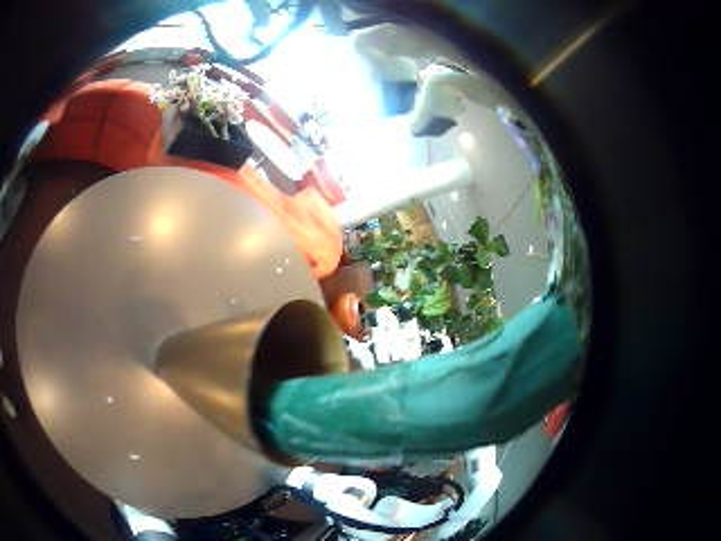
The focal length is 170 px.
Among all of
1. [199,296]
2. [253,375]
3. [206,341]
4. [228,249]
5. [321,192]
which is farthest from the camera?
[321,192]

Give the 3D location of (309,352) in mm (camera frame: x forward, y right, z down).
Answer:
(143, 15, 46)

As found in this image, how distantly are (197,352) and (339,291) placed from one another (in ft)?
9.62

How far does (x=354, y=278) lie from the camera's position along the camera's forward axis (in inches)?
152.01

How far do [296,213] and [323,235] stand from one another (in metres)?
0.53

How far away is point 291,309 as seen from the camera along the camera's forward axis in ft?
0.41

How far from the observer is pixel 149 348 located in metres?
0.22

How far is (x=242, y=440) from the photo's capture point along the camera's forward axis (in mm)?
63

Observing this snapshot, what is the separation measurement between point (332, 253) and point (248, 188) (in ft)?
4.89

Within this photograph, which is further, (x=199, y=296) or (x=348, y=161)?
(x=348, y=161)

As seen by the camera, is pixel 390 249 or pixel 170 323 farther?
pixel 390 249

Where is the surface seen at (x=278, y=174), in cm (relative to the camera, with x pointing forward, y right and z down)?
(237.0, -23.6, -207.4)

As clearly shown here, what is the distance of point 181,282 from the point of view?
0.29 m

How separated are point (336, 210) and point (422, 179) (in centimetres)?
170.9

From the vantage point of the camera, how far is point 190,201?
0.33m

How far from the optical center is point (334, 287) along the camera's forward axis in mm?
2758

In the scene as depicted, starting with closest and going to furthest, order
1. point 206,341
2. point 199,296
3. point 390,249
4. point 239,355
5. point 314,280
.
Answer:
point 239,355
point 206,341
point 199,296
point 314,280
point 390,249

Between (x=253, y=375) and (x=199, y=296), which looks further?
(x=199, y=296)

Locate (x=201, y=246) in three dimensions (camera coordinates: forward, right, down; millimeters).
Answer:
(345, -206, -122)

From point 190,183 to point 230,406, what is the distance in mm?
505

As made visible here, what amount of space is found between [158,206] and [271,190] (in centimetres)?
127.7

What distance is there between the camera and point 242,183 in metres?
0.69

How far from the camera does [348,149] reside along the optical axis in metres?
3.70
